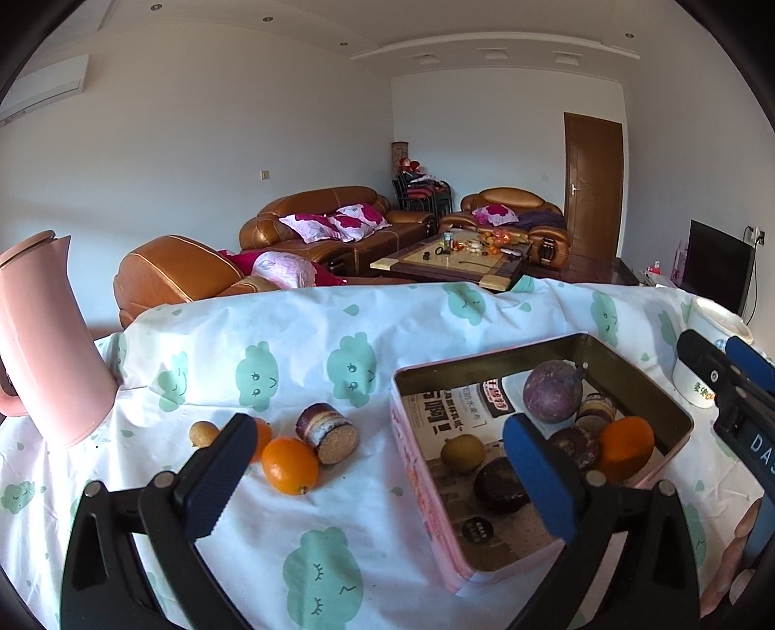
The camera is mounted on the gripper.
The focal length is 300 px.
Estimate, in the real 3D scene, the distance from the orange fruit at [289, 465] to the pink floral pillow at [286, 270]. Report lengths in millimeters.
That's roughly 1189 millimetres.

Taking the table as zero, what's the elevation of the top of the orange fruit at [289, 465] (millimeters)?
It reaches 29 millimetres.

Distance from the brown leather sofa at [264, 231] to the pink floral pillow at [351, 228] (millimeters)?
Looks like 773 millimetres.

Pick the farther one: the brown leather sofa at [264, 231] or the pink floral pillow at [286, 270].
The brown leather sofa is more distant.

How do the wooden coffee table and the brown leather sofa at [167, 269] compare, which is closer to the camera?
That would be the brown leather sofa.

